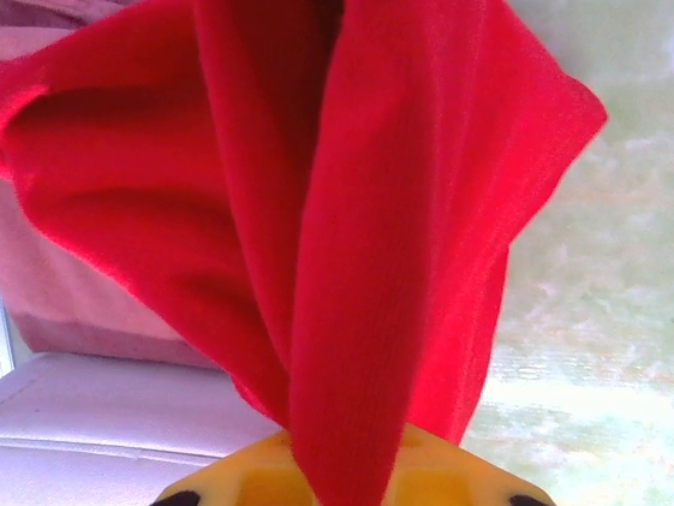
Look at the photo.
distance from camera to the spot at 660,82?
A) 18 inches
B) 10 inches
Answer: B)
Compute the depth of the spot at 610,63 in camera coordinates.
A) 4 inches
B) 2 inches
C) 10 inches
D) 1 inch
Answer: C)
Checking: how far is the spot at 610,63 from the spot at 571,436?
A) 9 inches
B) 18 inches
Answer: A)
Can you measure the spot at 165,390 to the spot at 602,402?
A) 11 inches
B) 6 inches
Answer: A)
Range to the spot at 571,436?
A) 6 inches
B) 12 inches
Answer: B)
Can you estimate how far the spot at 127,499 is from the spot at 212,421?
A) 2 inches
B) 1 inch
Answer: A)
